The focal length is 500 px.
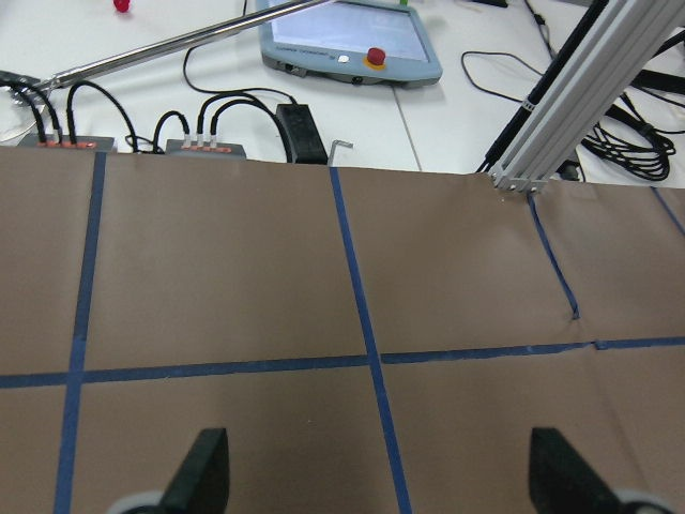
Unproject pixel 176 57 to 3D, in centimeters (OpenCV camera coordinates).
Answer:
(-24.2, -28.9, 71.1)

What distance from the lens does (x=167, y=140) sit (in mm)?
594

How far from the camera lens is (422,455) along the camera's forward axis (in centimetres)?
40.9

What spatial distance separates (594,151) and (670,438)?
53.6cm

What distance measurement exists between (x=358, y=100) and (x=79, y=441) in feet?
1.97

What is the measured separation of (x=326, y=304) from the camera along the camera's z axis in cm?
46.5

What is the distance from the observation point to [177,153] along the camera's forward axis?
57.4 centimetres

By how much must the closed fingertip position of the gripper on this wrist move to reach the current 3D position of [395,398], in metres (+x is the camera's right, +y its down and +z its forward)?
(0.031, 0.064, 0.270)

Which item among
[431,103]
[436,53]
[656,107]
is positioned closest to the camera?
[431,103]

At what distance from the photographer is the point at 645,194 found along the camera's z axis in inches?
27.58

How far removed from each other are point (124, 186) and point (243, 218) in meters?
0.12

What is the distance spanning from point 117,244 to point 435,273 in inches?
12.12

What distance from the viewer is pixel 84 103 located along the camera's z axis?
60.8cm

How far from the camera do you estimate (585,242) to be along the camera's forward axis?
1.998 feet

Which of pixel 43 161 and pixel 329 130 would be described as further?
pixel 329 130

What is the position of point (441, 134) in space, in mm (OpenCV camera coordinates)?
(151, -195, 778)

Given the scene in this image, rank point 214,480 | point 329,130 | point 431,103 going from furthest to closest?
1. point 431,103
2. point 329,130
3. point 214,480

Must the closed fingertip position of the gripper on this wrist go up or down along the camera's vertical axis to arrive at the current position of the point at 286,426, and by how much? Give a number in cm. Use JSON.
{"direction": "down", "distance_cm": 7.5}

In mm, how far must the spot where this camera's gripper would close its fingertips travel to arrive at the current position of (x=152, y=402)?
274

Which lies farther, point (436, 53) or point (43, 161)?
point (436, 53)

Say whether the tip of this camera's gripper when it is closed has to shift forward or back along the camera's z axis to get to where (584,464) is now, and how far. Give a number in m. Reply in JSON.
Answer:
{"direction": "back", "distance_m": 0.038}

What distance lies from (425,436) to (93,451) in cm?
25.5

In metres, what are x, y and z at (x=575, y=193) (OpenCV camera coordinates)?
(0.305, -0.087, 0.658)

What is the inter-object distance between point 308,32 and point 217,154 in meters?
0.31

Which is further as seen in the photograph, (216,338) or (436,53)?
(436,53)

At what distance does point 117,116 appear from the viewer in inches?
23.99

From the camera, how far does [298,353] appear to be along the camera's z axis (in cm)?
43.0
